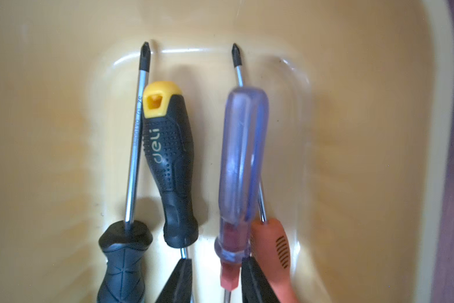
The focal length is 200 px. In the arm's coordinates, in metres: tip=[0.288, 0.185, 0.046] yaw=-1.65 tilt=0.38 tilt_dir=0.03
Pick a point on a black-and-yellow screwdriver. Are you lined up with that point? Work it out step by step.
Black-and-yellow screwdriver: pixel (166, 127)
Where the gripper would land: (221, 253)
Gap right in the picture ≈ -0.027 m
Gap up in the picture ≈ 0.065 m
Picture right, in the arm's axes = (cos(yaw), sin(yaw)) = (cos(-1.65), sin(-1.65)) = (-0.079, -0.997)
Picture up, in the arm's axes = (-sin(yaw), cos(yaw)) = (0.997, -0.079)
Move = gap right × picture right + gap up × picture up = -0.027 × (-0.079, -0.997) + 0.065 × (0.997, -0.079) = (0.067, 0.022) m
Goal = tip + move = (0.288, 0.185) + (0.067, 0.022) = (0.355, 0.207) m
Distance to move = √(0.067² + 0.022²) = 0.071 m
Lined up (within 0.02 m)? 0.071 ≥ 0.02, so no
